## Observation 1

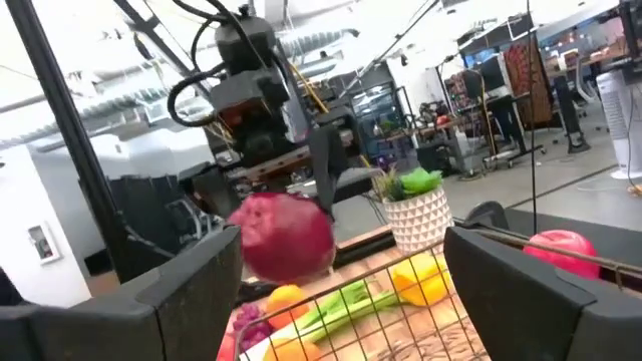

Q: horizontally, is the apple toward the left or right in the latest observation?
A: right
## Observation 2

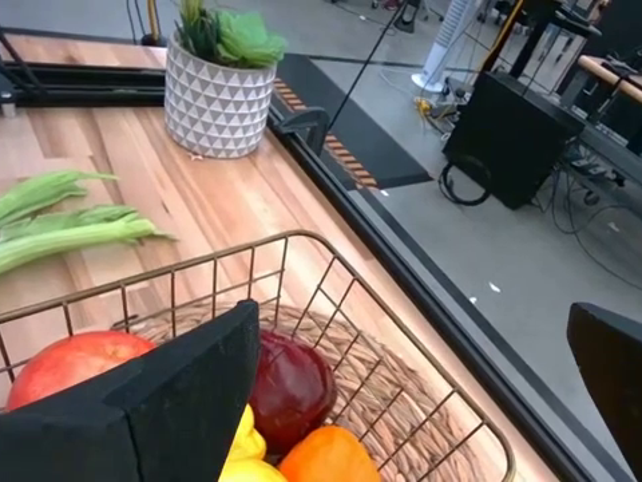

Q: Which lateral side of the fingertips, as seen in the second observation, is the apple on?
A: left
